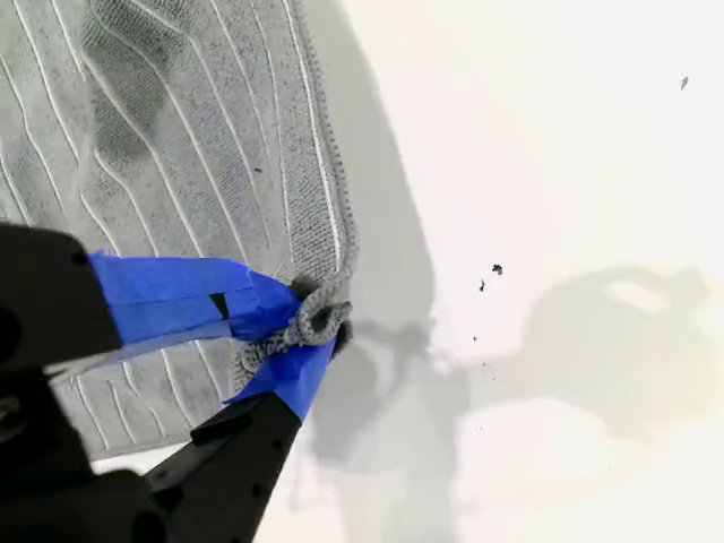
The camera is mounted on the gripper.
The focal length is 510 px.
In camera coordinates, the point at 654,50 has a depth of 14.7 cm.
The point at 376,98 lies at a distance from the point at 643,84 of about 8.8 cm.
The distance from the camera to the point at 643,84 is 15.0 cm.
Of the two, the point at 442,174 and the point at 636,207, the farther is the point at 442,174.
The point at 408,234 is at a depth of 19.5 cm.
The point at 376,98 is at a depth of 19.2 cm.
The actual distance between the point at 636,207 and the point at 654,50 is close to 4.5 cm.
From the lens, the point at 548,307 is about 17.8 cm away.
